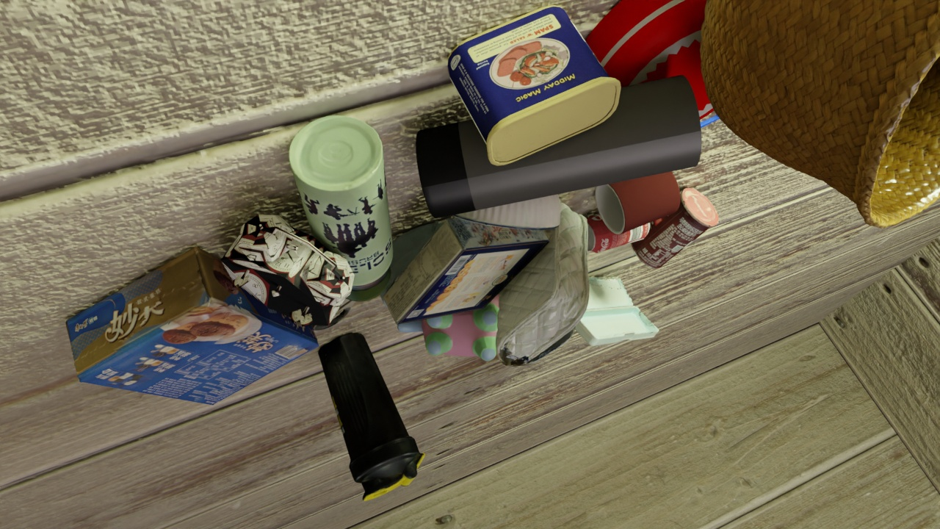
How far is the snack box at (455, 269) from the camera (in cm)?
76.5
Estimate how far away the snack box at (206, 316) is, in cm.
71.5
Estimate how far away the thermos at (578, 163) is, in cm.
61.1
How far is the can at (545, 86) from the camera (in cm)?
55.3
